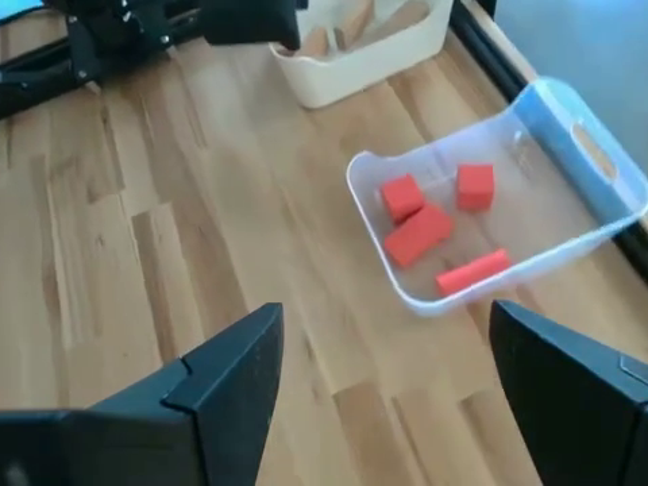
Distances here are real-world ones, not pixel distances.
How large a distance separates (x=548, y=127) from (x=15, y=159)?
0.593 m

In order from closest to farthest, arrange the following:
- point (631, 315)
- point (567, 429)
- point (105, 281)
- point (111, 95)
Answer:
1. point (567, 429)
2. point (631, 315)
3. point (105, 281)
4. point (111, 95)

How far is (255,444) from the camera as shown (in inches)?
3.38

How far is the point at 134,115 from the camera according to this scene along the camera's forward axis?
0.537m

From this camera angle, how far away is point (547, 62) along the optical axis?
1525mm

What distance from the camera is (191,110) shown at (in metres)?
0.525

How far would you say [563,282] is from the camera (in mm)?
362

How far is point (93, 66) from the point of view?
545mm

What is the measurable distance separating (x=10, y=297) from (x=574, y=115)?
56.5 centimetres

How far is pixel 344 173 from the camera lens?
0.450 meters

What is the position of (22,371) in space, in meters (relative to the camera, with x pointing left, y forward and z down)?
(0.283, 0.426, 0.121)

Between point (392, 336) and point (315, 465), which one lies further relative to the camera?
point (392, 336)

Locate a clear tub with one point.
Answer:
(585,149)

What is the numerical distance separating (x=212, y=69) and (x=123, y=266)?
10.33 inches

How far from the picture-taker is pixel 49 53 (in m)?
0.586

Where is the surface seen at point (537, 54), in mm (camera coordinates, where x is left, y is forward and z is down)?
(-782, 1549, -688)

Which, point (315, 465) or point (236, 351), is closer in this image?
point (236, 351)

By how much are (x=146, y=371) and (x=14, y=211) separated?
0.265 metres
